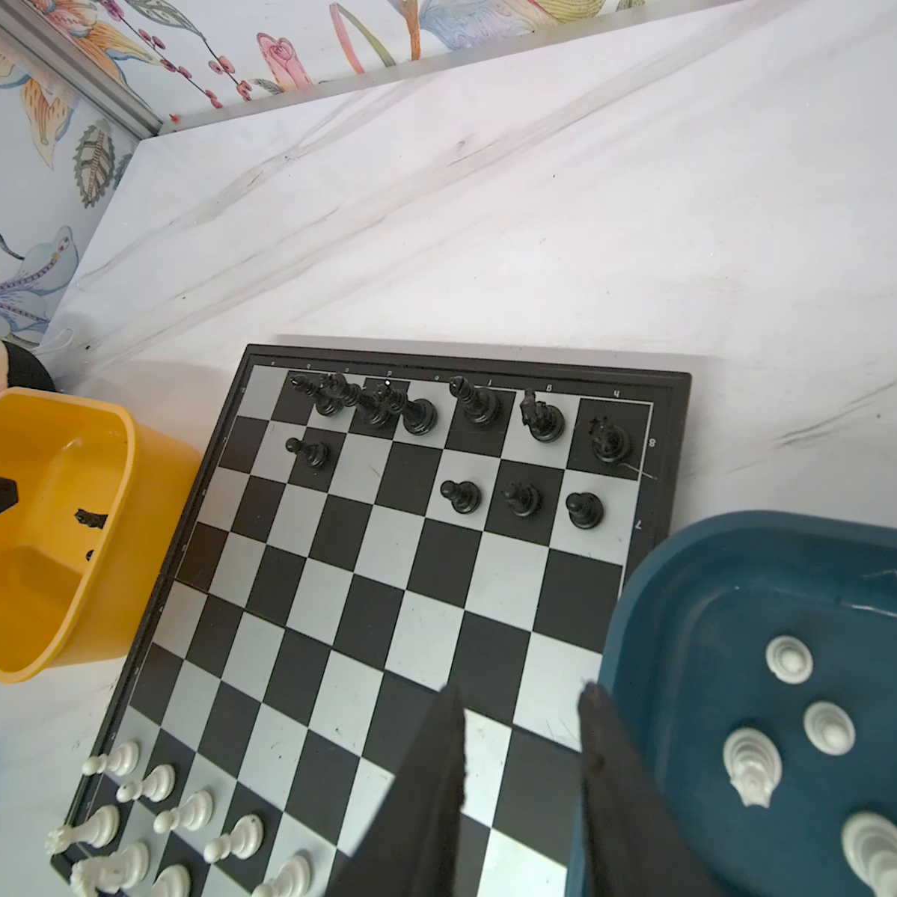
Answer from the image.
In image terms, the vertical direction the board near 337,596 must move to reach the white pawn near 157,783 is down.
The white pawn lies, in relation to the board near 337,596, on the left side of it in the image.
